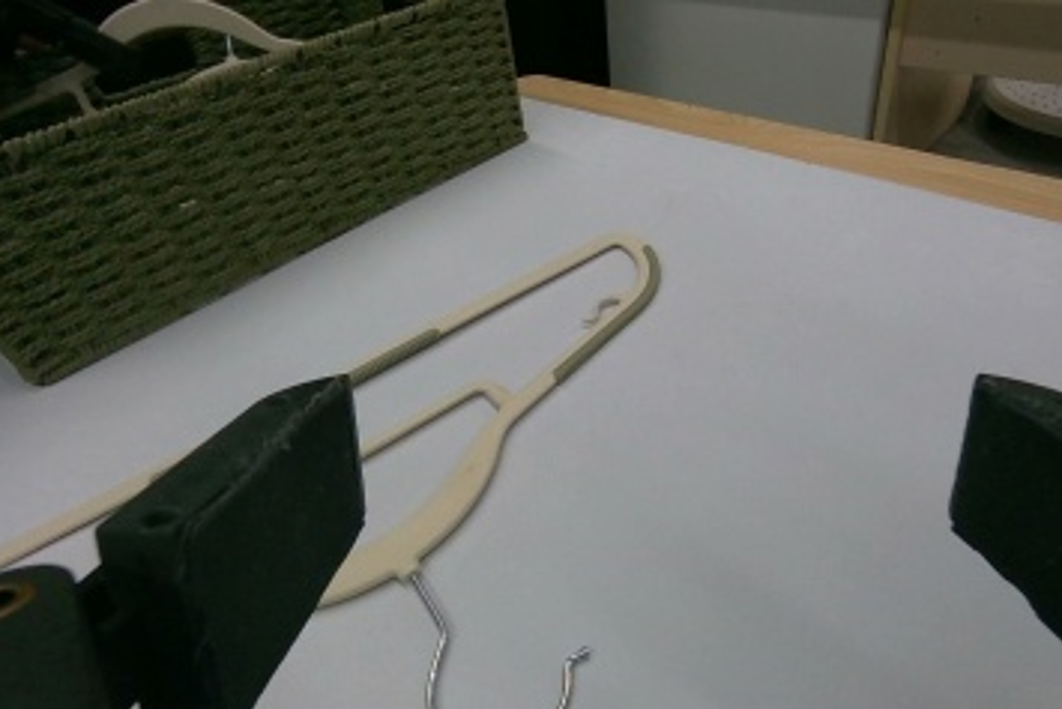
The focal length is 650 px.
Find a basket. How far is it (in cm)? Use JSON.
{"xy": [148, 201], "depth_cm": 36.1}
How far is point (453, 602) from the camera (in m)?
0.233
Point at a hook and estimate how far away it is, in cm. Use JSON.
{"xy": [578, 656], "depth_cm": 21.2}
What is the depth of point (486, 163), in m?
0.516
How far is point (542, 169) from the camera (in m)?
0.497
